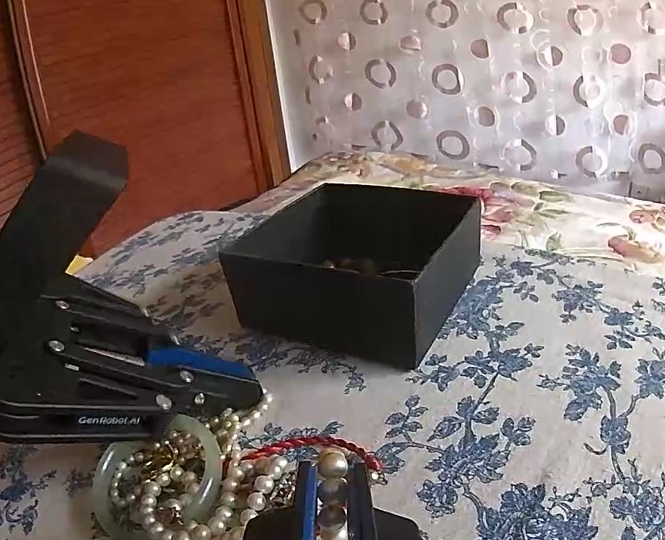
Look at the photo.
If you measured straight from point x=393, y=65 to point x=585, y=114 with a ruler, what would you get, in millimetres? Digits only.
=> 900
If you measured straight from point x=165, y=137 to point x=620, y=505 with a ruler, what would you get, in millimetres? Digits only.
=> 1230
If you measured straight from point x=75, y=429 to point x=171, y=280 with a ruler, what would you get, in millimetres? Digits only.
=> 256
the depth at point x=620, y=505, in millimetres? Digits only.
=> 150
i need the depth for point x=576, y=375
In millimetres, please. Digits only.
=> 224
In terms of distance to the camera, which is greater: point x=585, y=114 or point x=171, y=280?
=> point x=585, y=114
